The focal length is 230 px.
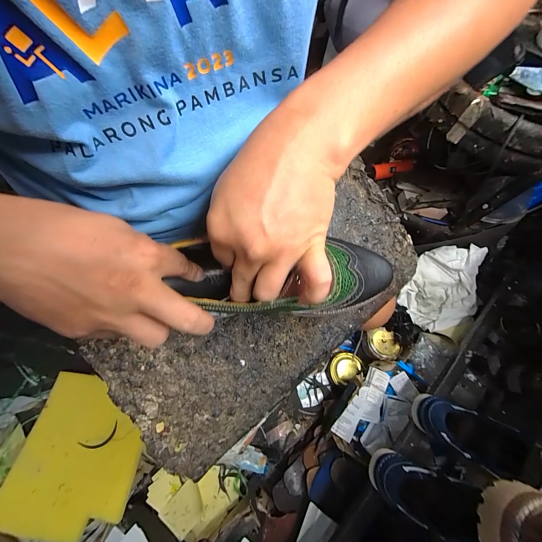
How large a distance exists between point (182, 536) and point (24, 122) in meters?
0.853

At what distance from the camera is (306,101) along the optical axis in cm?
14.2

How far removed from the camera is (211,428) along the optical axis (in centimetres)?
28.3

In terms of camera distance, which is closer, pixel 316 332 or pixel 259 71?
pixel 259 71

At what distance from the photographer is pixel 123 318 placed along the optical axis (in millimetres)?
159

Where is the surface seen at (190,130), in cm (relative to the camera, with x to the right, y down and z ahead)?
(-6.9, -12.0, 20.0)

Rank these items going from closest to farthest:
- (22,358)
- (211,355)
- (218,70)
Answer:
(218,70), (211,355), (22,358)

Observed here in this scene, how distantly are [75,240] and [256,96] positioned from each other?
181 millimetres

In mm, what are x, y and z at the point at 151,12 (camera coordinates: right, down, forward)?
(-69, -148, 134)

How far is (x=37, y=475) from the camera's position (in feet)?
1.509

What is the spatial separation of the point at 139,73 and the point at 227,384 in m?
0.309

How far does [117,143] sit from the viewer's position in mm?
189

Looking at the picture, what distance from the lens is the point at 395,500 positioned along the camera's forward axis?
347 mm

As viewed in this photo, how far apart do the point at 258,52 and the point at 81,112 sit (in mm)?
134

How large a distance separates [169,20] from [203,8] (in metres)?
0.023

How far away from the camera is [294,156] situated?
0.476 feet

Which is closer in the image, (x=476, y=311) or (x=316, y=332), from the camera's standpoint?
(x=316, y=332)

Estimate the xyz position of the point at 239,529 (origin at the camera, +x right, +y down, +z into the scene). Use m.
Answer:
(-0.068, 0.563, 0.508)

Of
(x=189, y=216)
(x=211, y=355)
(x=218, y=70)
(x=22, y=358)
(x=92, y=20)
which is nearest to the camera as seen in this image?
(x=92, y=20)

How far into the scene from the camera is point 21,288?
5.31 inches

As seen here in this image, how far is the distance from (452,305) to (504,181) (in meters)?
0.334

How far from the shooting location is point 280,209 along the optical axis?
153 millimetres

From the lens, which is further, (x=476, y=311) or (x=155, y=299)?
(x=476, y=311)
